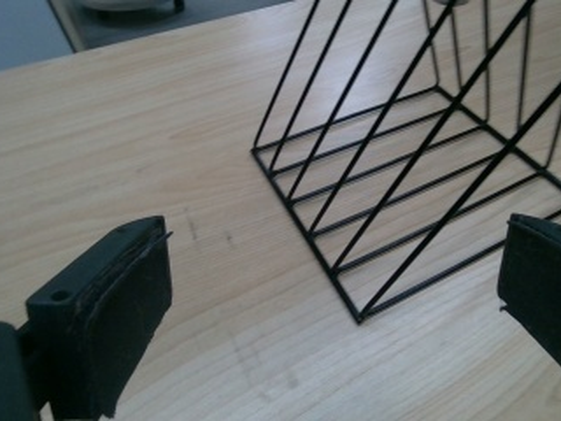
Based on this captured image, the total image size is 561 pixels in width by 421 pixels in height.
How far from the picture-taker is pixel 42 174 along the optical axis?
1.000 ft

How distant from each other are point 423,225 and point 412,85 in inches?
6.41

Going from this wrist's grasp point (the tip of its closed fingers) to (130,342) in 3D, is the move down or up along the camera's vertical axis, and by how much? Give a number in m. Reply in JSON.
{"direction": "down", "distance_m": 0.018}

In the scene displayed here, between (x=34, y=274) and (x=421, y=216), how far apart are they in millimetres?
263

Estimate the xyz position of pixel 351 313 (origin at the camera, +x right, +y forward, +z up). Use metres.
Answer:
(0.042, 0.225, -0.061)

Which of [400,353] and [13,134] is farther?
[13,134]

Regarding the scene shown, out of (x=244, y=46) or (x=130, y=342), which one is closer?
(x=130, y=342)

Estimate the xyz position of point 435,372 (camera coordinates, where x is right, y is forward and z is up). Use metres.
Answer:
(0.084, 0.202, -0.088)

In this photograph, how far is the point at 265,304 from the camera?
232 mm

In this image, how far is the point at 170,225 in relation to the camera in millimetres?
270

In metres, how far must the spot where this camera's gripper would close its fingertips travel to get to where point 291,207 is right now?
0.158

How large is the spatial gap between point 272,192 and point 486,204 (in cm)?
15.5

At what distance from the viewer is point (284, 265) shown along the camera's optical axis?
0.247 meters

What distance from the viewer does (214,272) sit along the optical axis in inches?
9.71

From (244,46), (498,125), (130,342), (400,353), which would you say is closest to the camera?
(130,342)

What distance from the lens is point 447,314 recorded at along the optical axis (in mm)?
222

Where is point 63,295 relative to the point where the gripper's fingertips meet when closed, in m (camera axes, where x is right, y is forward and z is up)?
(-0.048, -0.052, -0.006)

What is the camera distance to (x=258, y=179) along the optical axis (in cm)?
29.2

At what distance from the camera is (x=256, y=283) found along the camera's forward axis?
241 mm

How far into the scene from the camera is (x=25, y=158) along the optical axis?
0.317m

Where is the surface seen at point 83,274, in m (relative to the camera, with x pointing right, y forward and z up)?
(-0.034, 0.066, -0.011)

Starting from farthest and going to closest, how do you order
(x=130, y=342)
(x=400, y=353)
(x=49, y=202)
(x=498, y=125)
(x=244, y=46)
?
(x=244, y=46) → (x=498, y=125) → (x=49, y=202) → (x=400, y=353) → (x=130, y=342)

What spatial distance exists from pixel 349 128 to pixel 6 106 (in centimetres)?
31.9

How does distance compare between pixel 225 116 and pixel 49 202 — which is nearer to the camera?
pixel 49 202

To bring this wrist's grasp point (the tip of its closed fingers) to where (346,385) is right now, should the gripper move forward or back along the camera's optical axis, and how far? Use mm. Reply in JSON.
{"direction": "forward", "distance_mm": 89}

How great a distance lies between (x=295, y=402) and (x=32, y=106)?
34.9 centimetres

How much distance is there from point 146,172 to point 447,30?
35.8 centimetres
